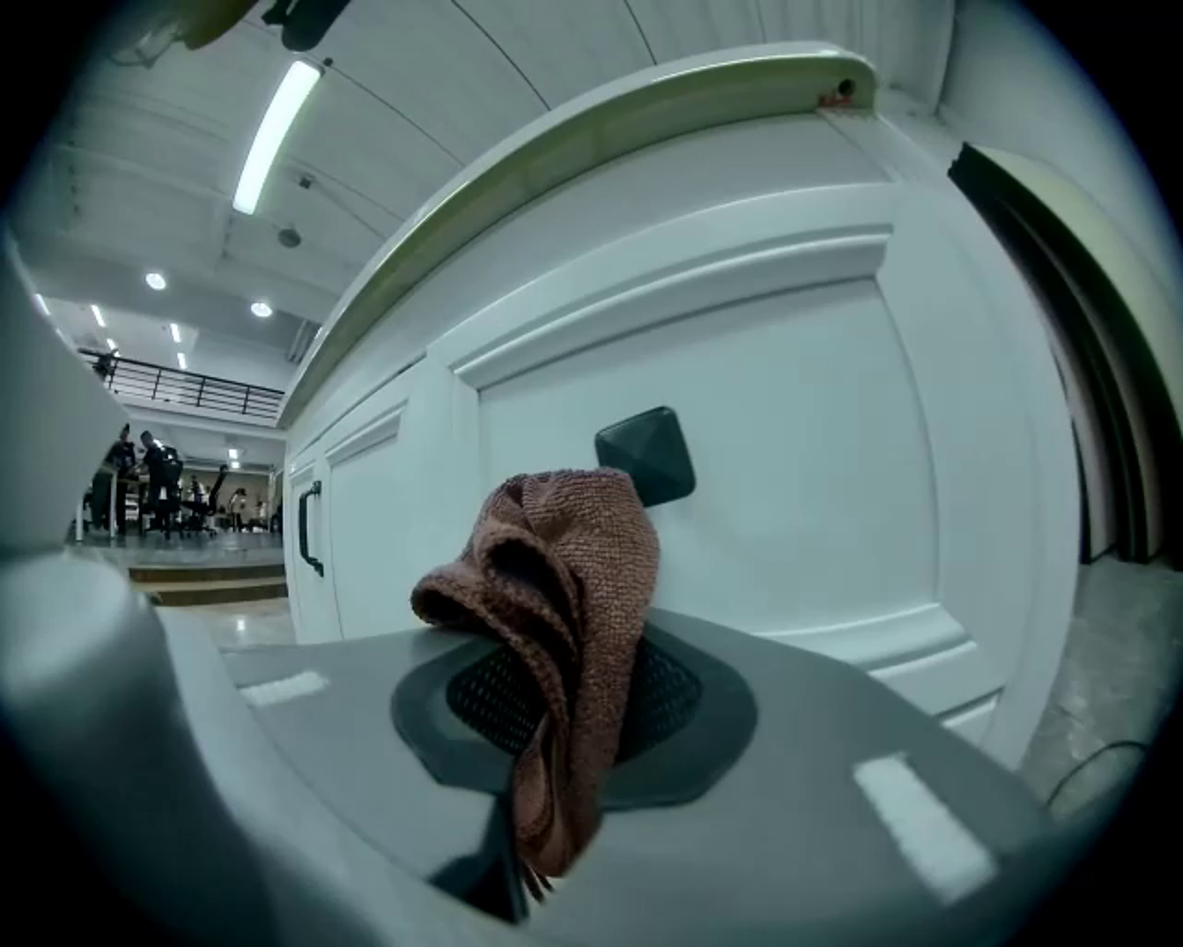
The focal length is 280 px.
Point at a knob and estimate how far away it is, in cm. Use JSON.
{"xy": [647, 455], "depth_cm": 8.8}
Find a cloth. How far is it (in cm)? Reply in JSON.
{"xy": [553, 627], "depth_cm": 7.5}
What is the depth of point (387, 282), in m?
0.204
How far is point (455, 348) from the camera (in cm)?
15.6
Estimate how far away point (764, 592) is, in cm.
8.5
